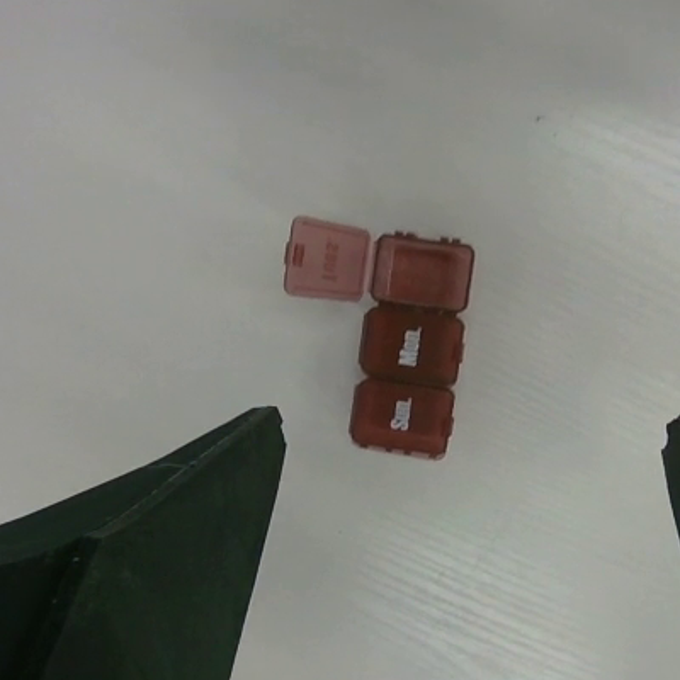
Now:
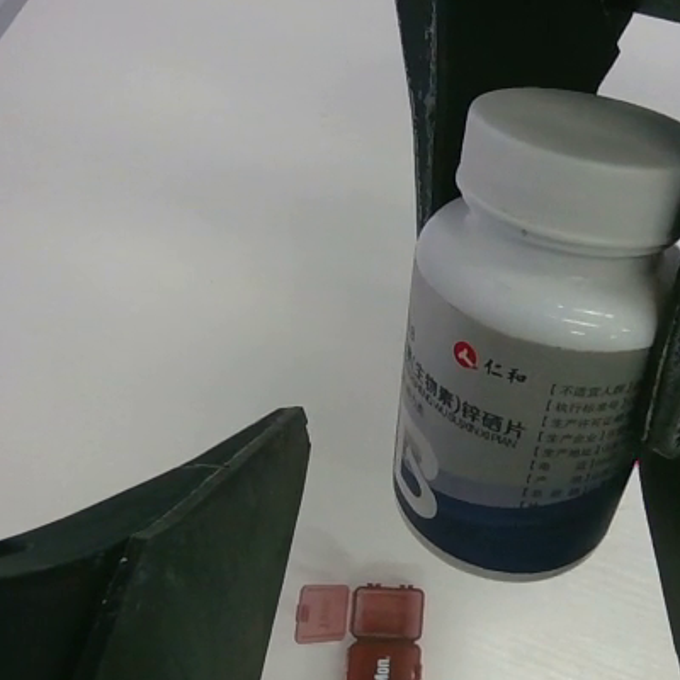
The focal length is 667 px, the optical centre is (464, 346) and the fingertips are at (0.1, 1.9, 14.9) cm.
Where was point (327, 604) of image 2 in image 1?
[333, 249]
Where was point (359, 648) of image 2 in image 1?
[381, 315]
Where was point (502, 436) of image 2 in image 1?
out of view
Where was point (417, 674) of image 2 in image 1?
[457, 354]
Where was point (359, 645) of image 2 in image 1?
[381, 311]
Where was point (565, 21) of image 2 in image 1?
out of view
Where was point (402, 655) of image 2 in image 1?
[438, 330]
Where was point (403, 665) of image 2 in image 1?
[440, 342]
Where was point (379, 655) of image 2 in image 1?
[408, 326]
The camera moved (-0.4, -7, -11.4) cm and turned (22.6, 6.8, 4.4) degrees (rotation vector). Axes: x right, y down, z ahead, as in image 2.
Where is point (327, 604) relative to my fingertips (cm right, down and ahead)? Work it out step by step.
In image 1: (333, 249)
Lens distortion: small
Corrected for the turn = (333, 249) rotated by (-22.6, -6.8, -4.4) degrees = (246, 532)
Parallax in x = 246 - 327 = -81 px
Pixels from centre = 246 - 464 = -218 px
Depth = (focal length * move right - pixels from centre * move ahead) / parallax = (667 * (-0.4) - (-218) * (-11.4)) / (-81) = (-266.8 - 2485.2) / (-81) = -2752 / (-81) = 34.0 cm
Right of the camera = (x - centre x) * depth / focal length = (327 - 464) * 34.0 / 667 = -7.0 cm
Down from the camera = (y - centre y) * depth / focal length = (604 - 346) * 34.0 / 667 = 13.2 cm
Offset = (right, down, depth) - fingertips = (-7.0, 13.2, 34.0) - (0.1, 1.9, 14.9) = (-7.1, 11.3, 19.1) cm
Between the fingers? no
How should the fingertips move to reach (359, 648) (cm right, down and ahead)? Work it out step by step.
In image 1: (381, 315)
Lens distortion: small
Corrected for the turn = (381, 315) rotated by (-22.6, -6.8, -4.4) degrees = (298, 601)
Parallax in x = 298 - 359 = -61 px
Pixels from centre = 298 - 464 = -166 px
Depth = (focal length * move right - pixels from centre * move ahead) / parallax = (667 * (-0.4) - (-166) * (-11.4)) / (-61) = (-266.8 - 1892.4) / (-61) = -2159.2 / (-61) = 35.4 cm
Right of the camera ~ -5.6 cm
Down from the camera ~ 16.2 cm
Offset = (right, down, depth) - fingertips = (-5.6, 16.2, 35.4) - (0.1, 1.9, 14.9) = (-5.7, 14.3, 20.5) cm
Between the fingers? no
